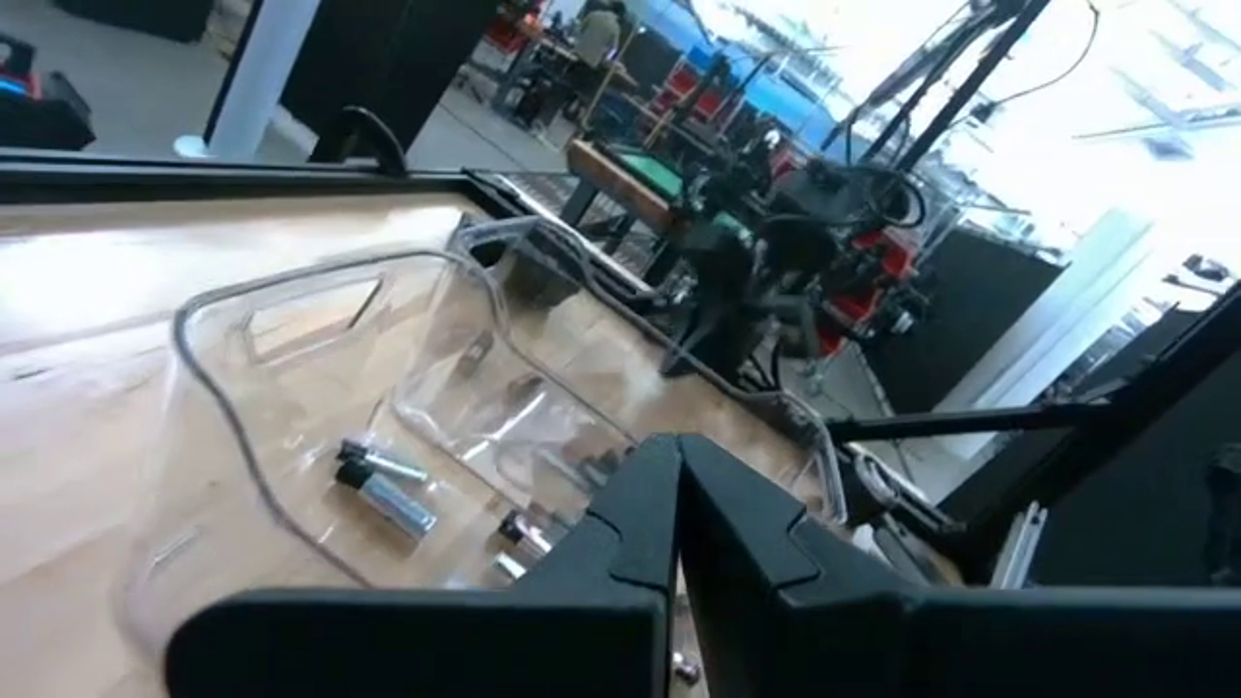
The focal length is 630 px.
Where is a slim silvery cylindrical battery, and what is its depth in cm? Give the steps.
Pixel: (359, 477)
Edges: (341, 464), (430, 530)
Size in pixels = sqrt((430 - 341)^2 + (530 - 464)^2) = 111 px
Real size ≈ 5.3 cm
Depth = focal length * real size / size in pixels = 630 * 5.3 / 111 = 30.1 cm
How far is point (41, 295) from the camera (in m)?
0.284
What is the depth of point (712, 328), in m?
0.562
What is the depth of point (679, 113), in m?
3.206
